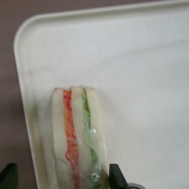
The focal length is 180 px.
Robot: what's my move to the cream tray at pixel (157,82) in my own frame, on all axes? Give it in inches.
=> right: 4.2; up: 3.1; forward: 2.3
Is the sandwich at pixel (77,131) left or right of the robot hand?
=> right
Can you tell how far the sandwich at pixel (77,131) is from the camera? Give it in inches. Leave out the unit.
=> 6.0
